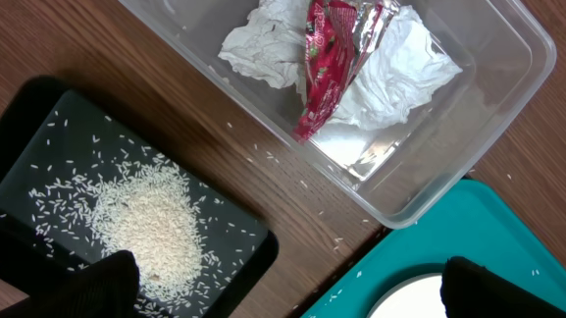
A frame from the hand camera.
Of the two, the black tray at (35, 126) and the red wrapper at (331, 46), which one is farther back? That's the black tray.
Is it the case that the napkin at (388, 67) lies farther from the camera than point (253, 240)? Nope
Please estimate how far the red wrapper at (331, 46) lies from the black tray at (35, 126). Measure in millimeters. Straight line: 292 millimeters.
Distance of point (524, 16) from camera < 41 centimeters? Yep
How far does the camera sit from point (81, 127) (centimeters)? The camera is 31.5 centimeters from point (81, 127).
